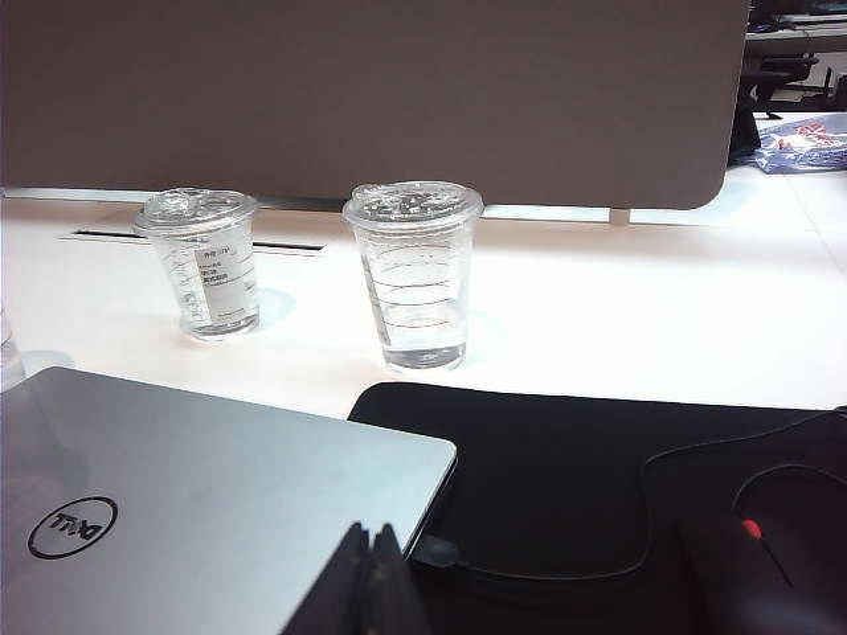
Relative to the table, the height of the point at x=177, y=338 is 0.0 cm.
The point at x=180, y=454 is 2.4 cm above the table.
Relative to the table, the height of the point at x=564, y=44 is 19.5 cm.
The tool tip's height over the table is 16.2 cm.
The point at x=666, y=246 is 0.0 cm above the table.
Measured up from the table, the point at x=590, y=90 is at 15.0 cm.
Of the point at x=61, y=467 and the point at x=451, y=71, the point at x=61, y=467 is lower.
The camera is 23.8 cm above the table.
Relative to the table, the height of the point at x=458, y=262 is 8.5 cm.
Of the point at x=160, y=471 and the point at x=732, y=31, the point at x=732, y=31 is higher.
